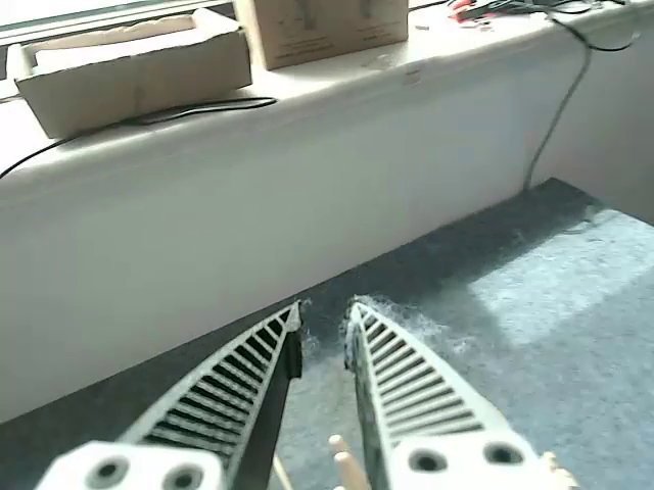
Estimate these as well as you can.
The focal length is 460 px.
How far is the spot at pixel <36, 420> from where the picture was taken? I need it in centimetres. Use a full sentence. Seen from the camera, the spot at pixel <36, 420> lies at a depth of 47.7 centimetres.
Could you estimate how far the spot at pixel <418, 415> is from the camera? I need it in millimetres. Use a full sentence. The estimated depth of the spot at pixel <418, 415> from the camera is 87 millimetres.
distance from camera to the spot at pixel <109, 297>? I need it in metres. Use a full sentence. The spot at pixel <109, 297> has a depth from the camera of 0.461 metres.
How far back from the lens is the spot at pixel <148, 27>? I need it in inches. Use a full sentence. Measured from the camera, the spot at pixel <148, 27> is 18.2 inches away.
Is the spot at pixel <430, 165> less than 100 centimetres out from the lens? yes
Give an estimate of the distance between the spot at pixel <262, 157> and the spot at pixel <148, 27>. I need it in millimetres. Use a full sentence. The spot at pixel <262, 157> and the spot at pixel <148, 27> are 172 millimetres apart.
